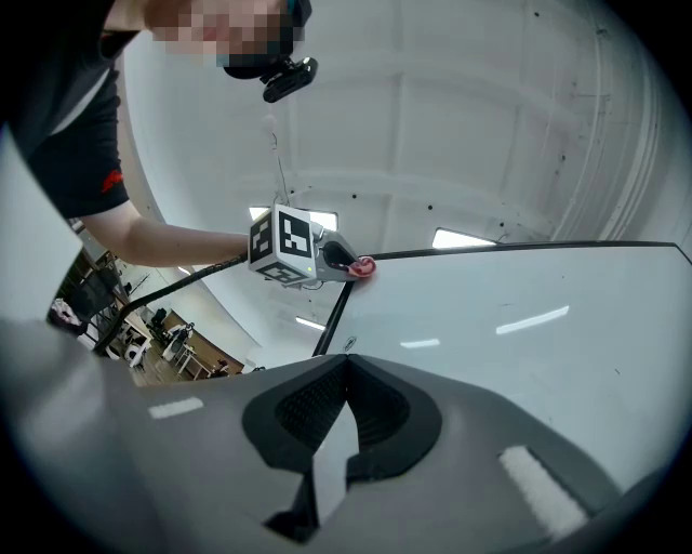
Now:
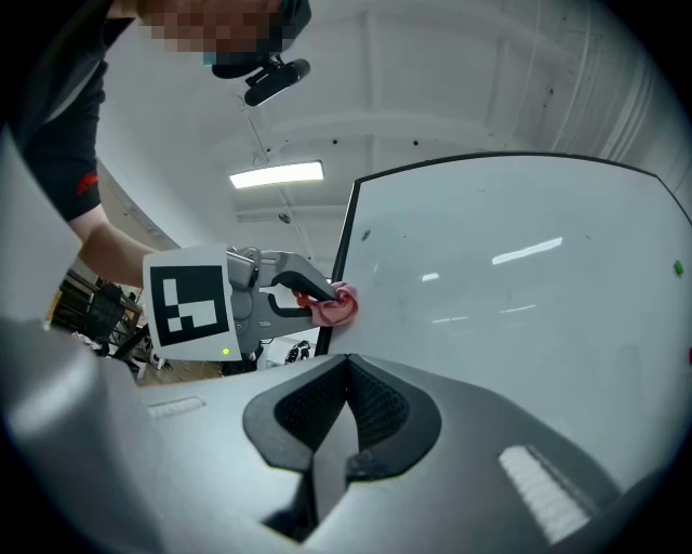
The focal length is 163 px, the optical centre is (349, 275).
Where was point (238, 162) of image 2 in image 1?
[260, 197]
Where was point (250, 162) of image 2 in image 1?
[271, 200]
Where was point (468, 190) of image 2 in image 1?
[488, 303]
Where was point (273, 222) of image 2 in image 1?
hidden
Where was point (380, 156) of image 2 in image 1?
[395, 217]
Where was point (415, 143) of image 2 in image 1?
[430, 207]
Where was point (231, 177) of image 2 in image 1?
[251, 209]
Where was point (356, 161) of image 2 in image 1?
[371, 220]
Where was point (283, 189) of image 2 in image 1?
hidden
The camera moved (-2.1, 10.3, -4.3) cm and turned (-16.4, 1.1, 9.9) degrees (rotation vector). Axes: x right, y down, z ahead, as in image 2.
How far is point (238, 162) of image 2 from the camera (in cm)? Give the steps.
Same point in image 1: (260, 197)
Lens distortion: too large to triangulate
Depth ≈ 207.3 cm
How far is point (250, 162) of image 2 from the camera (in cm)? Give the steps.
Same point in image 1: (271, 200)
Lens distortion: too large to triangulate
Depth ≈ 208.7 cm
